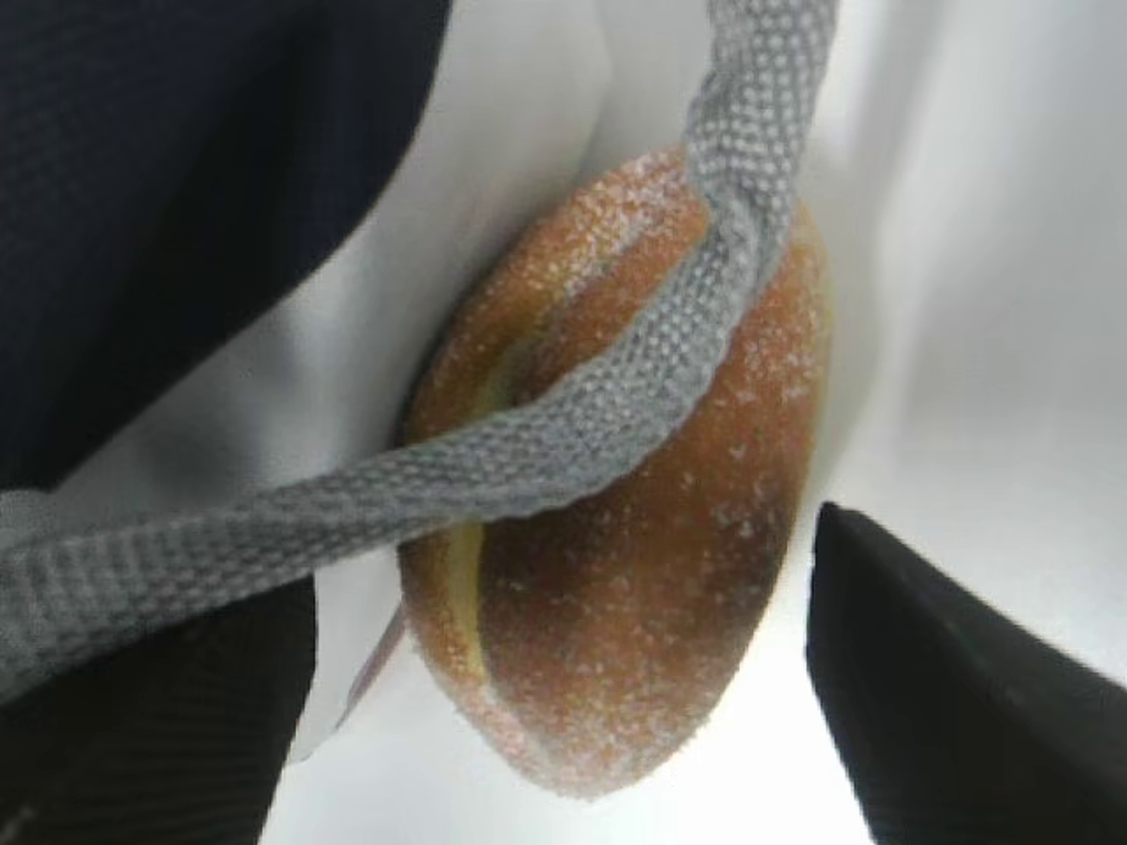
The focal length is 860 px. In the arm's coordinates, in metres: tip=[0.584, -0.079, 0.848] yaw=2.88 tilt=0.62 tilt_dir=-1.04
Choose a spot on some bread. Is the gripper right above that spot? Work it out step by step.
Bread: pixel (585, 629)
Going straight down, the gripper lands at: (559, 571)
Gap right in the image ~ 0.003 m
Gap up in the image ~ -0.008 m
Image right, in the arm's axes = (cos(yaw), sin(yaw)) = (cos(2.88), sin(2.88)) = (-0.966, 0.259)
Image up, in the arm's axes = (-sin(yaw), cos(yaw)) = (-0.259, -0.966)
Move = gap right * image right + gap up * image up = 0.003 * (-0.966, 0.259) + (-0.008) * (-0.259, -0.966) = (-0.001, 0.009) m
Target = tip + move = (0.584, -0.079) + (-0.001, 0.009) = (0.583, -0.070) m
Distance to move = sqrt((-0.001)**2 + 0.009**2) = 0.009 m
Lined up (within 0.02 m)? 0.009 < 0.02, so yes
